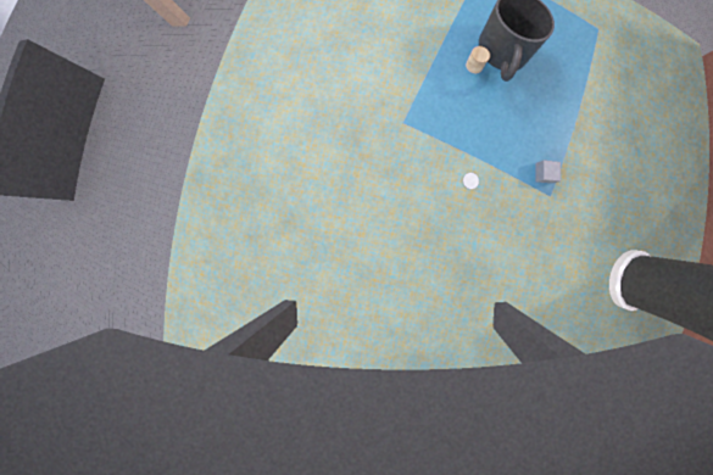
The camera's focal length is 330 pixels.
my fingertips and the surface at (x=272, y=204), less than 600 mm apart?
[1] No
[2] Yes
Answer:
[2]
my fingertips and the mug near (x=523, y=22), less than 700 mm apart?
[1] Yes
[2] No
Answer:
[1]
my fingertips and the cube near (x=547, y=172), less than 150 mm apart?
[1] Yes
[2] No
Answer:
[2]
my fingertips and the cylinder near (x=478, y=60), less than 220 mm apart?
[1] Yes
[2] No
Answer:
[2]
